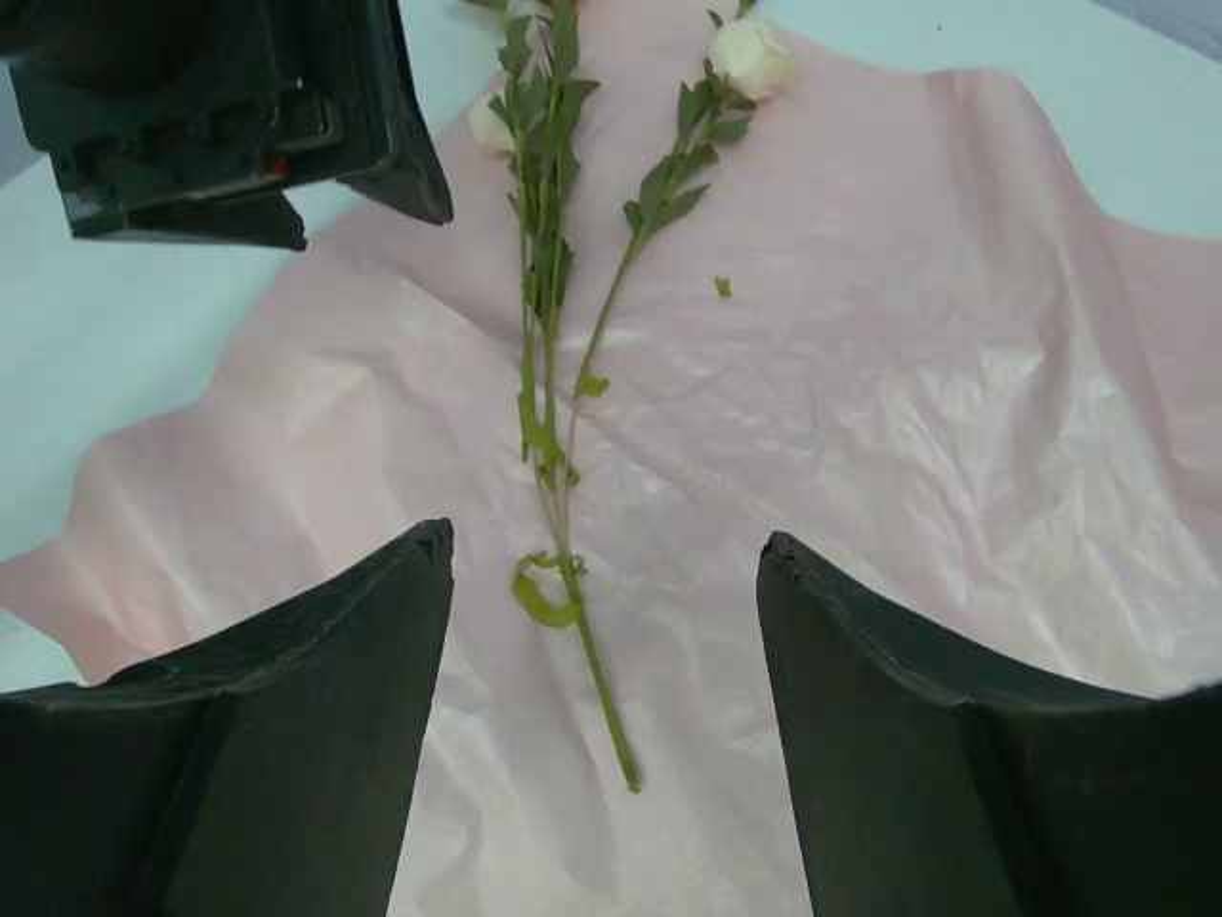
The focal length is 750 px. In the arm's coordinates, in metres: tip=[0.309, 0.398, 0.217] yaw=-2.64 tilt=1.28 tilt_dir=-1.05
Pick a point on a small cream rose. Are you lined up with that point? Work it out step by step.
Small cream rose: at (749, 58)
Going straight down, the gripper lands at: (641, 672)
Error right in the image ~ 0.067 m
Error up in the image ~ 0.332 m
Image right, in the arm's axes = (cos(yaw), sin(yaw)) = (cos(-2.64), sin(-2.64)) = (-0.877, -0.481)
Image up, in the arm's axes = (-sin(yaw), cos(yaw)) = (0.481, -0.877)
Move = error right * image right + error up * image up = 0.067 * (-0.877, -0.481) + 0.332 * (0.481, -0.877) = (0.101, -0.323) m
New position = tip + move = (0.309, 0.398) + (0.101, -0.323) = (0.410, 0.075) m
Distance to move = sqrt(0.101**2 + (-0.323)**2) = 0.338 m
Lined up (within 0.02 m)? 0.338 >= 0.02, so no
